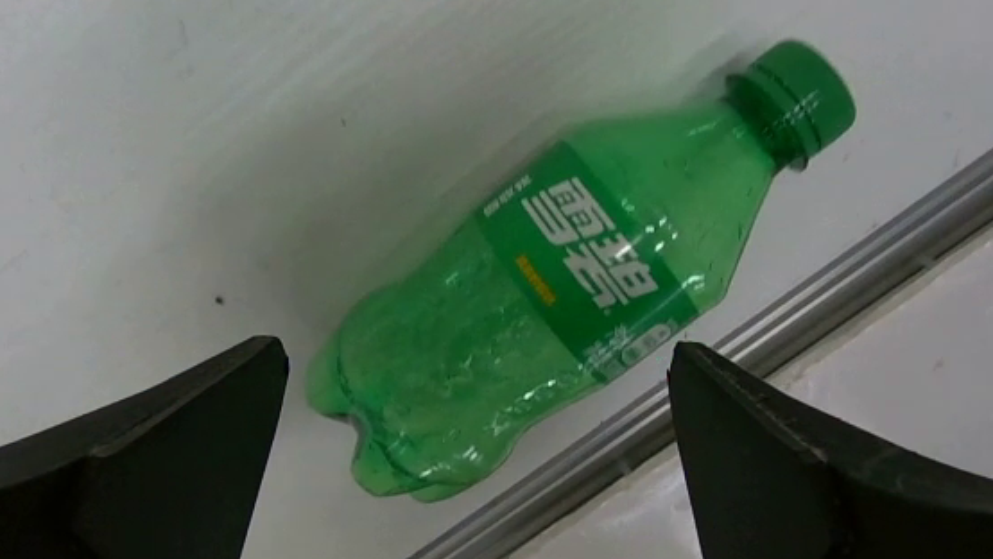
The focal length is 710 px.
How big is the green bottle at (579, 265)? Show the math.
Actual span ≈ 15.1 cm
Edges: (361, 433), (834, 71)
Apparent span = sqrt((834 - 361)^2 + (433 - 71)^2) = 596 px
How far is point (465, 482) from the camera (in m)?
0.19
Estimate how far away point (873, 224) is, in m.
0.25
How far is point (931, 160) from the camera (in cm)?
24.3
